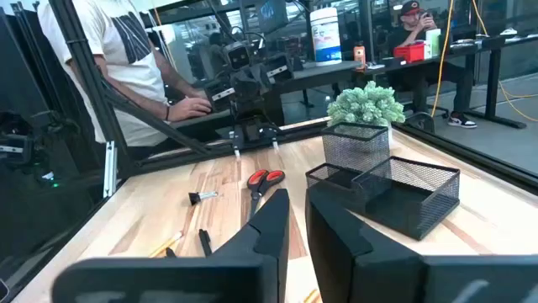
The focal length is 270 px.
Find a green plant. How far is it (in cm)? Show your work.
Location: (366, 106)
Opposite edges: (333, 102), (400, 104)
Apparent size = √((400 - 333)² + (104 - 102)²) = 67 px
Actual size ≈ 13.5 cm
Depth = focal length × actual size / apparent size = 270 × 13.5 / 67 = 54.4 cm
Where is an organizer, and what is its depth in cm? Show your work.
Location: (356, 142)
Opposite edges: (324, 147), (388, 147)
Apparent size = 388 - 324 = 64 px
Actual size ≈ 10.8 cm
Depth = focal length × actual size / apparent size = 270 × 10.8 / 64 = 45.6 cm
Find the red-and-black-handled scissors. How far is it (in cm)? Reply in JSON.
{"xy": [264, 178], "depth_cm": 55.5}
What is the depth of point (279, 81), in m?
0.608
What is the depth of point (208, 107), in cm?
103.3
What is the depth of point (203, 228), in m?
0.441
